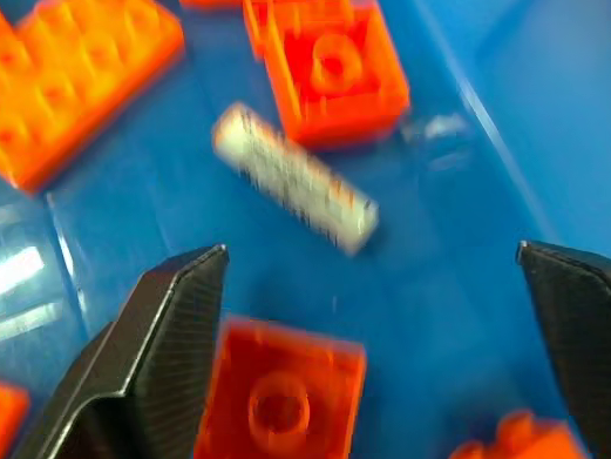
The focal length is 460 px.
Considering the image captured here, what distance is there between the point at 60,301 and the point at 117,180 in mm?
34

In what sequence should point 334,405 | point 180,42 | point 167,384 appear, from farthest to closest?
point 180,42
point 334,405
point 167,384

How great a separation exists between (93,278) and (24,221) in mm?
23

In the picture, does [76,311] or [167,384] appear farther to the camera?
[76,311]

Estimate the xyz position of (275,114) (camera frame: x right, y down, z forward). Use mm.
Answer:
(-9, -32, 130)

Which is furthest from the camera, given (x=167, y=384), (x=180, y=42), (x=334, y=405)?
(x=180, y=42)

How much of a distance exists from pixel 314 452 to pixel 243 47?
0.109 meters

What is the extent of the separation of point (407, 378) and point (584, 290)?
51 millimetres

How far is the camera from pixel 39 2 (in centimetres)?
12.9

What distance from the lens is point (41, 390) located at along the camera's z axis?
4.17 inches

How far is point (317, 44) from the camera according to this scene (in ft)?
0.409

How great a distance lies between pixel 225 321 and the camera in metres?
0.115

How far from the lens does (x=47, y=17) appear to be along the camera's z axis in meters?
0.120

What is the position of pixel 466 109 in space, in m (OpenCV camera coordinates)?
(0.048, -0.036, 0.138)

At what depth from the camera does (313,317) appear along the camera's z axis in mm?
117

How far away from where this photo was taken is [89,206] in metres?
0.119

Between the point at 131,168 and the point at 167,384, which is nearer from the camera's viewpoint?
the point at 167,384

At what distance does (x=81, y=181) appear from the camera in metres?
0.120

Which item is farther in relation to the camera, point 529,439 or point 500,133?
point 500,133

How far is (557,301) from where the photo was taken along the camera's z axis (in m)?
0.086

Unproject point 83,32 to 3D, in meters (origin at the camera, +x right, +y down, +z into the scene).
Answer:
(-0.059, -0.052, 0.121)

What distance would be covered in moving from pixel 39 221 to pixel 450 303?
109 millimetres

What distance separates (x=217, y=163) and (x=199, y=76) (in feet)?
0.088
